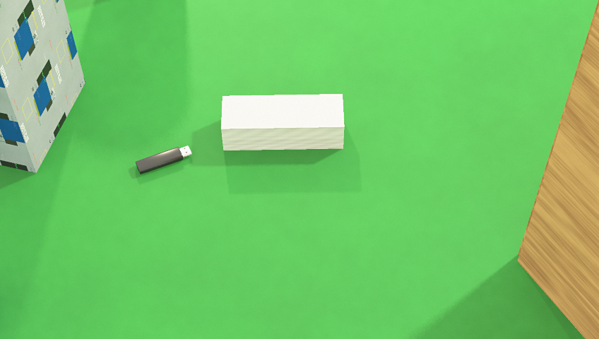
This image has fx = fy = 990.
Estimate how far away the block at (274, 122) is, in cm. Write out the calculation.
True size ≈ 8.7 cm
Opposite edges: (221, 123), (343, 121)
Size in the image = sqrt((343 - 221)^2 + (123 - 121)^2) = 122 px
Depth = focal length * true size / size in the image = 990 * 8.7 / 122 = 70.6 cm
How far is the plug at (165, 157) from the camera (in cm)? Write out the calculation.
True size ≈ 3.9 cm
Opposite edges: (138, 167), (189, 150)
Size in the image = sqrt((189 - 138)^2 + (167 - 150)^2) = 54 px
Depth = focal length * true size / size in the image = 990 * 3.9 / 54 = 71.5 cm
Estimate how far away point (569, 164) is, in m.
0.56
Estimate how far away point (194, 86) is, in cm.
75.8
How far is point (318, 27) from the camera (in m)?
0.80
